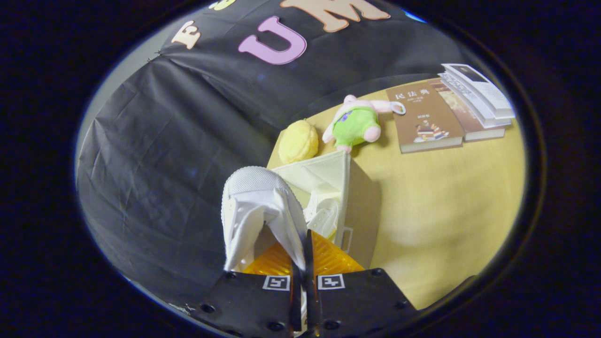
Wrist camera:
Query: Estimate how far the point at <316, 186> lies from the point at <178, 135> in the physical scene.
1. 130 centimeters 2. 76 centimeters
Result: 2.
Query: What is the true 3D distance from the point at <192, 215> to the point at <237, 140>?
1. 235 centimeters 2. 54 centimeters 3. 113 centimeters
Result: 2.
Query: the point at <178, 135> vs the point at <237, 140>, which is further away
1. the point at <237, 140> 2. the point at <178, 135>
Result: 1.
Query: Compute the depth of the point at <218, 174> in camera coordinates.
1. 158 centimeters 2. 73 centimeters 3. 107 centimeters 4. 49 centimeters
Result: 2.
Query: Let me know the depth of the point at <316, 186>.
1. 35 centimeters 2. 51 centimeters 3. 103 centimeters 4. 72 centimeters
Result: 1.
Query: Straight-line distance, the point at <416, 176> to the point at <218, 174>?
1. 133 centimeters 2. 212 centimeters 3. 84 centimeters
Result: 3.
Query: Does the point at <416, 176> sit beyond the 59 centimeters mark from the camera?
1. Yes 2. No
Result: 2.
